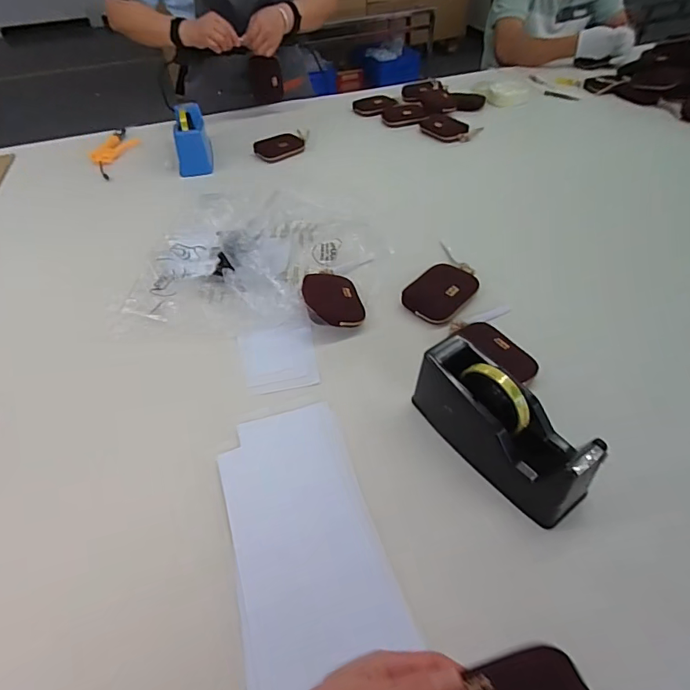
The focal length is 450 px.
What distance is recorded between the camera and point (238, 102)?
117.3cm

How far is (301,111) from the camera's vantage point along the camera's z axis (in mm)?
1160

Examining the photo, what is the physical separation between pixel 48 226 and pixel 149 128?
1.534 feet

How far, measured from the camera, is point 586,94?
1.105 meters

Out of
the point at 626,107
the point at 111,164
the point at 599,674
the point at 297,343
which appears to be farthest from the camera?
the point at 626,107

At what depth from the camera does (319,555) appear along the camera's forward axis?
1.399 feet

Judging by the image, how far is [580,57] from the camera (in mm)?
1225

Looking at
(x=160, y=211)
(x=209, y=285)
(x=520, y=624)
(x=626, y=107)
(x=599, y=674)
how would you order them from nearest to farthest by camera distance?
(x=599, y=674) < (x=520, y=624) < (x=209, y=285) < (x=160, y=211) < (x=626, y=107)

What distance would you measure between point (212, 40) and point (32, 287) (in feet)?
2.316

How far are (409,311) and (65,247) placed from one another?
593 millimetres

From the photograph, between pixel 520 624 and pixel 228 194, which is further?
pixel 228 194

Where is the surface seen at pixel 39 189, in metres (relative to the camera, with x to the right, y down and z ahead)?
(-0.635, -0.323, 0.931)

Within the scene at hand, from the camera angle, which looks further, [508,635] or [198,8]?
[198,8]

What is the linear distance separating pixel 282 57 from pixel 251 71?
8.4 cm

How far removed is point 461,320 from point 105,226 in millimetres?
654

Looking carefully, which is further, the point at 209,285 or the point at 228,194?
the point at 228,194

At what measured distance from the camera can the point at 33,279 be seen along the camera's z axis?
2.330ft

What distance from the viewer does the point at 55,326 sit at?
0.653 m

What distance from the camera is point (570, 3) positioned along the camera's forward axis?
51.68 inches

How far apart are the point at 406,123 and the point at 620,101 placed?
0.565 meters

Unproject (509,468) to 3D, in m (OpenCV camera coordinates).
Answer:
(0.163, 0.122, 0.444)

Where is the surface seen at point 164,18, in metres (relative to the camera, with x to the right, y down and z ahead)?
(-0.410, -0.742, 1.020)

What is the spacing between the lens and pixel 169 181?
3.140 ft
